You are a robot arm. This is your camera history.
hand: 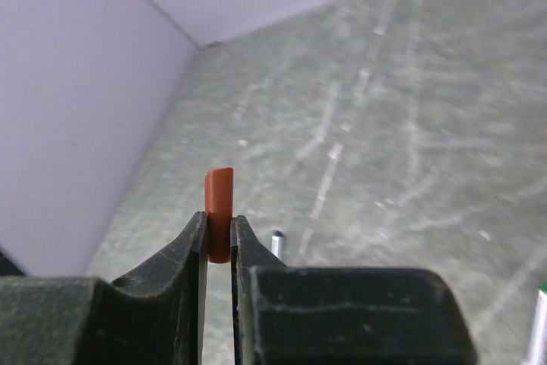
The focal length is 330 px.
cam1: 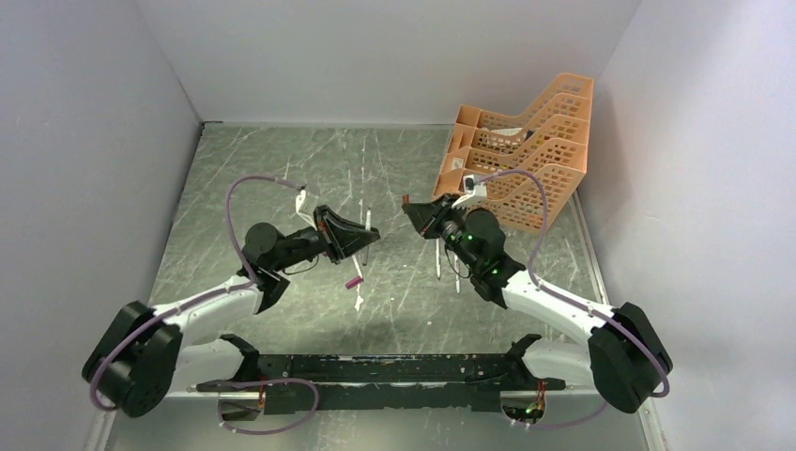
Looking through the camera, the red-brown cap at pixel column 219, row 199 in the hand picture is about 143 mm away.
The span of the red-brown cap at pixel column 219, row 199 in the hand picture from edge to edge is 11 mm.
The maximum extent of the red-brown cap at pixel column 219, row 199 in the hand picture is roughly 41 mm.
